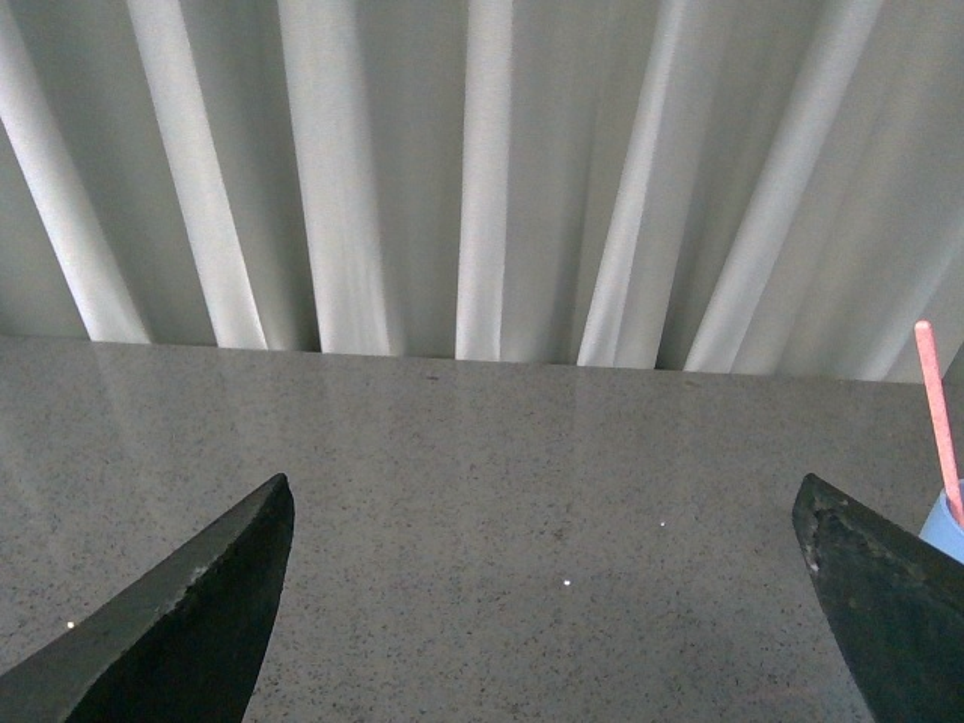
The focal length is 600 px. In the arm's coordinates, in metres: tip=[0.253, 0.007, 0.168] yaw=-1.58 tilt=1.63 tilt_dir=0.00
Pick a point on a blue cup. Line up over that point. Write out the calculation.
Blue cup: at (942, 530)
Spot straight below the gripper: below the picture
Gap right in the picture ≈ 0.260 m
Gap up in the picture ≈ 0.183 m
Picture right, in the arm's axes = (cos(yaw), sin(yaw)) = (cos(-1.58), sin(-1.58)) = (-0.009, -1.000)
Picture up, in the arm's axes = (-sin(yaw), cos(yaw)) = (1.000, -0.009)
Move = gap right · picture right + gap up · picture up = 0.260 · (-0.009, -1.000) + 0.183 · (1.000, -0.009) = (0.181, -0.262) m
Target = tip + move = (0.253, 0.007) + (0.181, -0.262) = (0.434, -0.255) m
Distance to move = √(0.181² + (-0.262)²) = 0.318 m
Lined up before the move (within 0.02 m)? 0.318 ≥ 0.02, so no
